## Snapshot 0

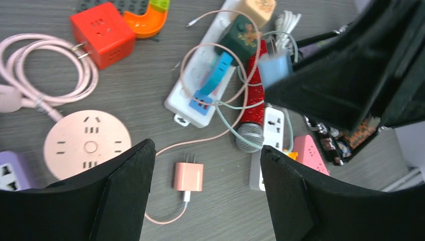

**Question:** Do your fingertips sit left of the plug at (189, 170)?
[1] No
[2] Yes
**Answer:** 1

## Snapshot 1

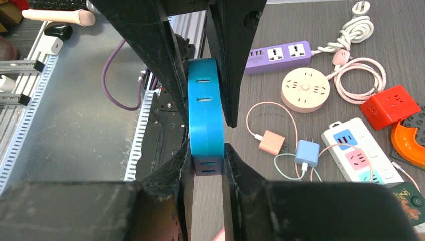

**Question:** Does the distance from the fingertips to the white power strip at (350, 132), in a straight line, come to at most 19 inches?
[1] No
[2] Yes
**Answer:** 2

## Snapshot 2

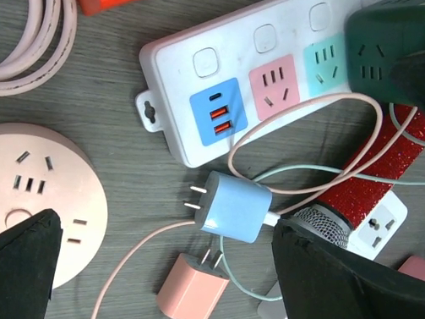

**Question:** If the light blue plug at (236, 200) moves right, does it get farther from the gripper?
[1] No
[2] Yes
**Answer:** 2

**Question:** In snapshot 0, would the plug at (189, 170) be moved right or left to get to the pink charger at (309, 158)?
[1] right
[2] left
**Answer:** 1

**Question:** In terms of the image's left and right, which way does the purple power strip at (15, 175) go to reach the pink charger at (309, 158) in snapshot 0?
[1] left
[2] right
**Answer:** 2

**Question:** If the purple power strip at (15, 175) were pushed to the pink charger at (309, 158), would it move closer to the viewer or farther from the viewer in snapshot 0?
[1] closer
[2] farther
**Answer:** 2

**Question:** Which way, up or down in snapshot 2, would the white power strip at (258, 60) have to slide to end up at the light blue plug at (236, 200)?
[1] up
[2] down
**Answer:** 2

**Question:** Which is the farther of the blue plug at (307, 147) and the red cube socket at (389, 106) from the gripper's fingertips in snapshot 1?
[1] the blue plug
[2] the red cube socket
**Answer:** 2

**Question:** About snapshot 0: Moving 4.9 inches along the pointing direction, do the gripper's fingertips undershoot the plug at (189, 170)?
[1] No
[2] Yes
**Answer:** 1

